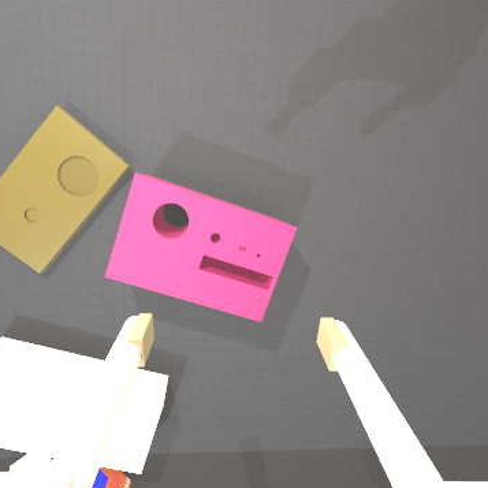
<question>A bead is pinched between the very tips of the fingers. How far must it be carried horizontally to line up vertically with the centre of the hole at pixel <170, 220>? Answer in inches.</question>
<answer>~2.4 inches.</answer>
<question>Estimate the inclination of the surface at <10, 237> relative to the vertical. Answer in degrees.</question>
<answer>~90 deg.</answer>
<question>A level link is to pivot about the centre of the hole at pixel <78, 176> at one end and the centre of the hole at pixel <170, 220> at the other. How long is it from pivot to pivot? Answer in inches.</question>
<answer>~4.6 inches.</answer>
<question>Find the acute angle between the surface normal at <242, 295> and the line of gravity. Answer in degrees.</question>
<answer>~0 deg.</answer>
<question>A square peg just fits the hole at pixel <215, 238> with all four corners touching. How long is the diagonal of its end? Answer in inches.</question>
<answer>~0.4 inches.</answer>
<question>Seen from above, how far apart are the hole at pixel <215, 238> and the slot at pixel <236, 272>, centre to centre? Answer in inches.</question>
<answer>~1.6 inches.</answer>
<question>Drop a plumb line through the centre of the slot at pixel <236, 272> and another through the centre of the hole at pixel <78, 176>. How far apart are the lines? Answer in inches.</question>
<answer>~7.7 inches.</answer>
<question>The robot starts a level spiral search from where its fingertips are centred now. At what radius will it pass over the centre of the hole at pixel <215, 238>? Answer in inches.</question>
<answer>~0.9 inches.</answer>
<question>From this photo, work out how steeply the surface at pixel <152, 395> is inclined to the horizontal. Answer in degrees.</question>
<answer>~90 deg.</answer>
